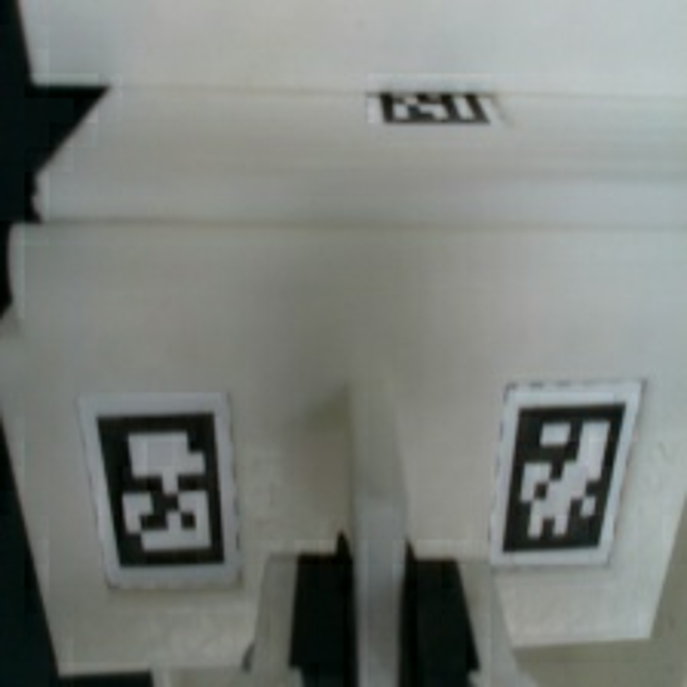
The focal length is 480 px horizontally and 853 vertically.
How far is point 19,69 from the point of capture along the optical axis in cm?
12.3

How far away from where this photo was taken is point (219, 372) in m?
0.111

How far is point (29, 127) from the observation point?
5.01 inches

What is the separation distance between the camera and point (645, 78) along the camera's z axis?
12.8cm

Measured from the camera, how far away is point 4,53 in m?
0.122

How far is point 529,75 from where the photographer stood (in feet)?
0.417
